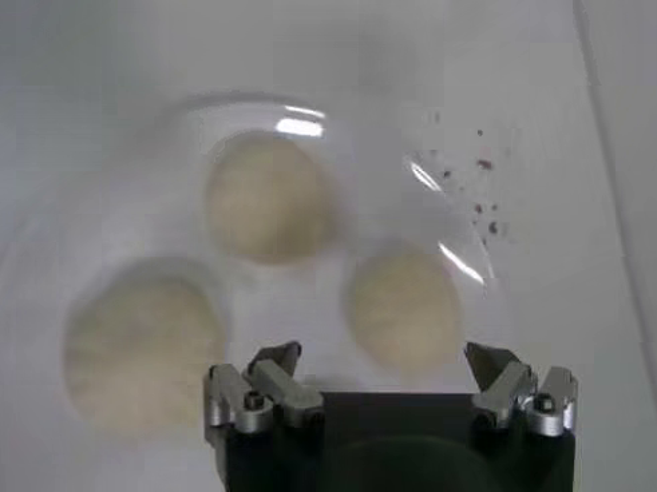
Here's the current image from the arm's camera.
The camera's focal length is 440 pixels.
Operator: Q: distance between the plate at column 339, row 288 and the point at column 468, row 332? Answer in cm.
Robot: 11 centimetres
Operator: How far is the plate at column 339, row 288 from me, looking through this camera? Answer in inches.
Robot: 12 inches
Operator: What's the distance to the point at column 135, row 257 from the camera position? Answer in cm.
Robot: 27 centimetres
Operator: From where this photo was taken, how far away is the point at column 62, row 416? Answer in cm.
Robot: 25 centimetres
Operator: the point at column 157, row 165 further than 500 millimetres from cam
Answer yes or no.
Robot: No
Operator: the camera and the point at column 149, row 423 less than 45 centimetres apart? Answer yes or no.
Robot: Yes
